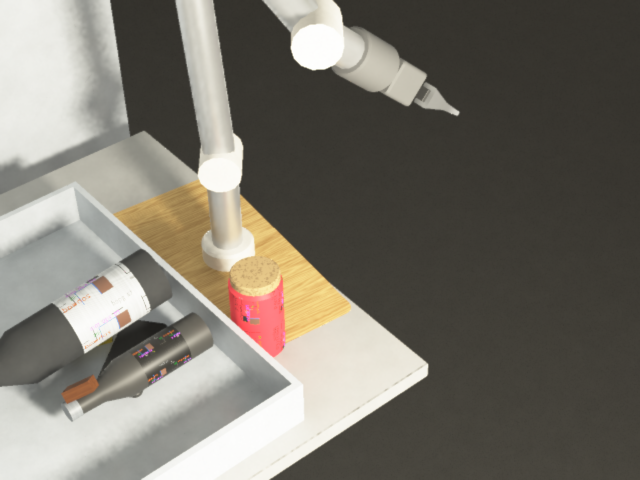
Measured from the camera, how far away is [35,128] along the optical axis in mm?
2086

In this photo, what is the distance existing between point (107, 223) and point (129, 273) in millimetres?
213

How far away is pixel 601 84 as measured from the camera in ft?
12.644

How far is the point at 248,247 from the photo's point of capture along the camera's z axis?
1840mm

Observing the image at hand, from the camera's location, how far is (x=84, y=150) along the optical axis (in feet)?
7.178

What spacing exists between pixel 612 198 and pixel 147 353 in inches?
83.43

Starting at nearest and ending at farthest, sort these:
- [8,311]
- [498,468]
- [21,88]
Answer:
[8,311] → [21,88] → [498,468]

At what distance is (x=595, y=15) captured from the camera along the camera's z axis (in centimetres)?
420.1

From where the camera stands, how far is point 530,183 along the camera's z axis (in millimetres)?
3450

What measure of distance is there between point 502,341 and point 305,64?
5.465ft

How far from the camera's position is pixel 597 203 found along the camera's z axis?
3.374 metres

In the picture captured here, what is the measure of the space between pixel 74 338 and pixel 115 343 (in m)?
0.104

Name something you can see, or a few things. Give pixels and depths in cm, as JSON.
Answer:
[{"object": "bottle", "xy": [146, 364], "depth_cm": 160.8}, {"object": "jar", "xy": [258, 302], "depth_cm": 161.0}]

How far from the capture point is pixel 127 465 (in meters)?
1.551

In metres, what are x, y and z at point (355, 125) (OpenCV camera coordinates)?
(0.115, -0.372, 3.690)

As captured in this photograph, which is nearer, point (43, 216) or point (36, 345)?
point (36, 345)

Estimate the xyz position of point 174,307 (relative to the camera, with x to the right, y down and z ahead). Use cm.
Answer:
(-22.8, 10.6, 178.2)

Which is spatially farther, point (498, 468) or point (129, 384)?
point (498, 468)
